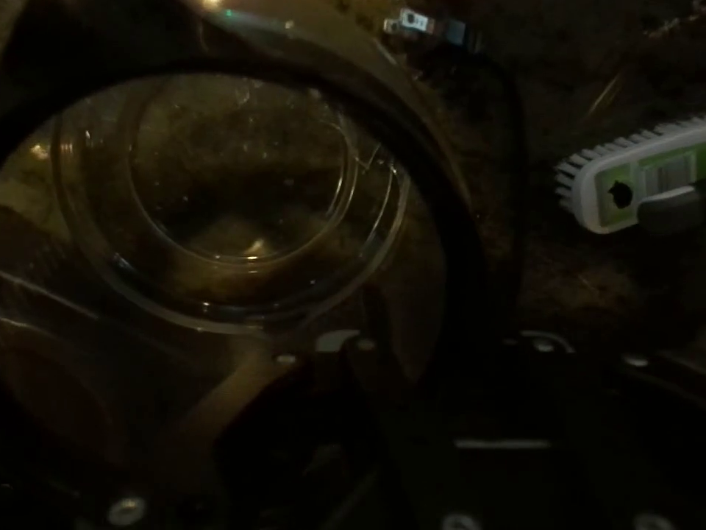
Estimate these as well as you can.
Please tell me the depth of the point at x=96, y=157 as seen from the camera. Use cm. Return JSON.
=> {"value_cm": 24.9}
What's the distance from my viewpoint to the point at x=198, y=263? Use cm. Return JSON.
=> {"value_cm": 27.4}
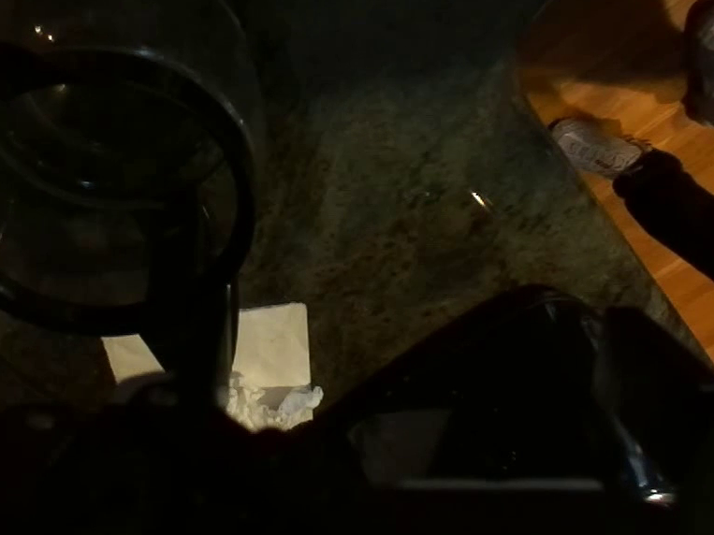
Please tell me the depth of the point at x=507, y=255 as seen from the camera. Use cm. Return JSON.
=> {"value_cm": 55.9}
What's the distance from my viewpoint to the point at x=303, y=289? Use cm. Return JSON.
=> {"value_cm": 52.8}
